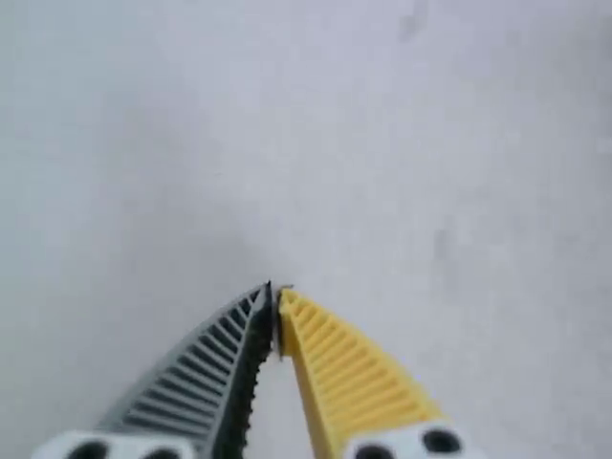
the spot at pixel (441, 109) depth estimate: 7 inches
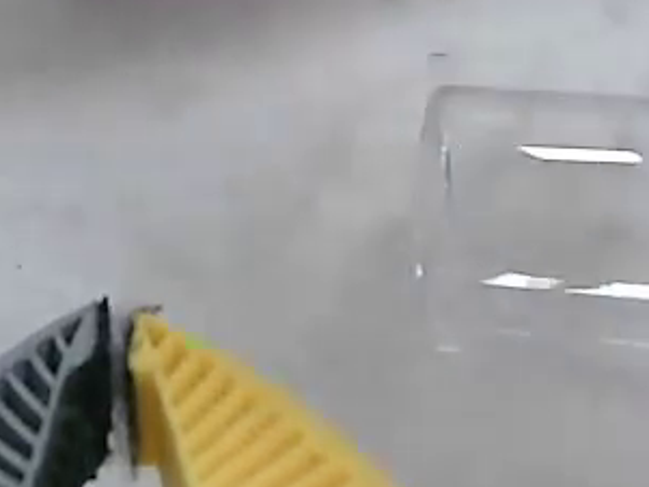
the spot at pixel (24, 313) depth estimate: 7 inches
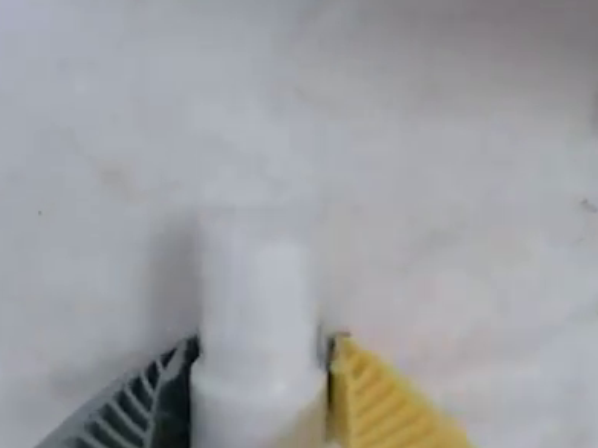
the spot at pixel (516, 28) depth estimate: 5 inches
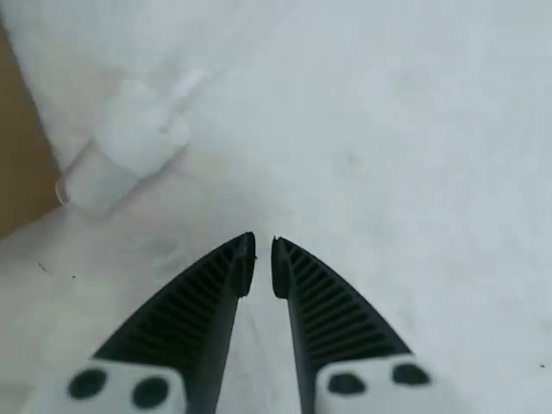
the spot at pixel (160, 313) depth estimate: 4 inches
